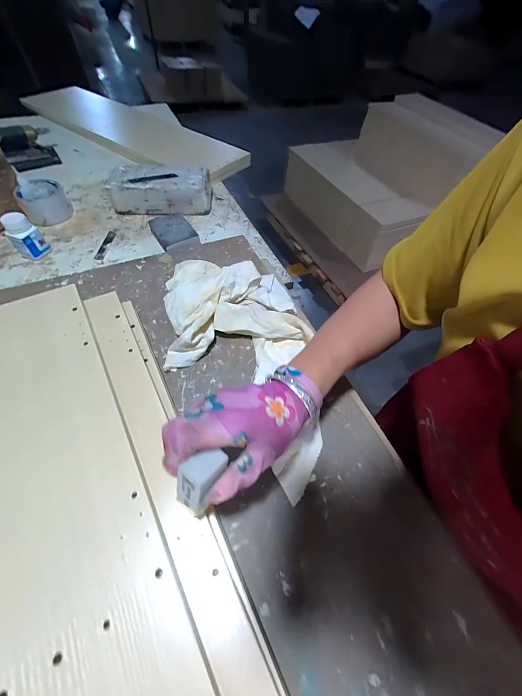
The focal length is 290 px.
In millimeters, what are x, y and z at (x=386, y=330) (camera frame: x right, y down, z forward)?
(142, -20, 323)

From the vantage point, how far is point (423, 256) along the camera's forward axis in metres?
0.27

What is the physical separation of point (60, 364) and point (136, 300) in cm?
18.2

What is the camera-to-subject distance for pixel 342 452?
35.1cm

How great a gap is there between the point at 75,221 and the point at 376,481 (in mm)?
763

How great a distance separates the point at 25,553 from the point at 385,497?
0.34 metres

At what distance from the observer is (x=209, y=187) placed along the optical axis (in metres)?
0.67

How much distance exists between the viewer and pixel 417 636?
261 mm

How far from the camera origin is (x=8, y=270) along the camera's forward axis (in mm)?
558

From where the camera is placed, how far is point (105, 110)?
1087 mm

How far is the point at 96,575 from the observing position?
23.7cm

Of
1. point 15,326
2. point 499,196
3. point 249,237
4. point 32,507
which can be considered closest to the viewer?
point 499,196

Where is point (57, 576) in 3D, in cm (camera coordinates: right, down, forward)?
(-15.8, 17.8, 23.9)

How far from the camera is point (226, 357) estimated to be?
430 mm

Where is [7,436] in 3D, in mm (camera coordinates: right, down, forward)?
(-247, 87, 301)

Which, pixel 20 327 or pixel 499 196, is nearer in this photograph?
pixel 499 196

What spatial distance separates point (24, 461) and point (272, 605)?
0.27 m

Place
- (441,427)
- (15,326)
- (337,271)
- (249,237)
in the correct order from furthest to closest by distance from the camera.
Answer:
1. (337,271)
2. (249,237)
3. (15,326)
4. (441,427)

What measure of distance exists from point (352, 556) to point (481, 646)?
0.408 ft

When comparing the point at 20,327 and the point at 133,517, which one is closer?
the point at 133,517

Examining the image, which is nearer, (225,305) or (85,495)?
(85,495)

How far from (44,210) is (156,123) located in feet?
2.10

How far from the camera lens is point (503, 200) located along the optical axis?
18.0 cm
